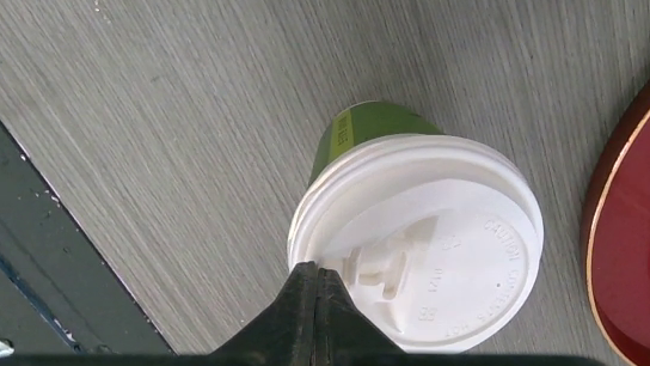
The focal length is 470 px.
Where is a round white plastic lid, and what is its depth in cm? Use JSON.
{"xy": [427, 225], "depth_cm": 14.4}
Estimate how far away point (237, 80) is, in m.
0.249
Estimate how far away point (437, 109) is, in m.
0.259
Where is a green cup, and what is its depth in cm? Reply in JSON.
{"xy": [366, 121], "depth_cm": 21.5}
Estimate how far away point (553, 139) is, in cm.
26.8
